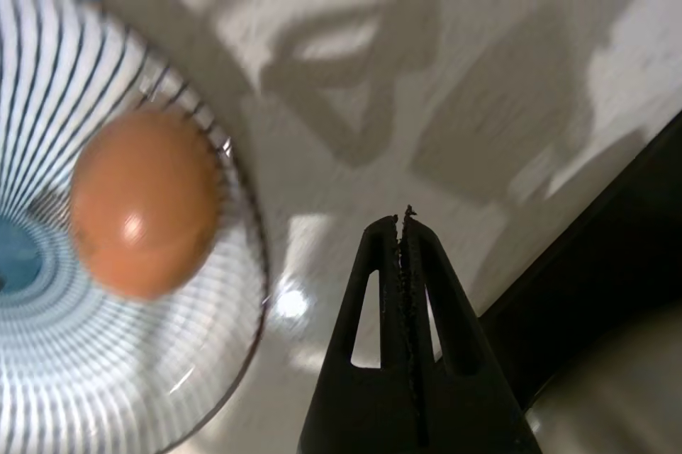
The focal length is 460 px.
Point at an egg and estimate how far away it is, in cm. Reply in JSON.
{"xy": [144, 195], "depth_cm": 12.9}
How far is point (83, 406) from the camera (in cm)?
17.6
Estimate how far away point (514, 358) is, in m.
0.218
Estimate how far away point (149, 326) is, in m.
0.170
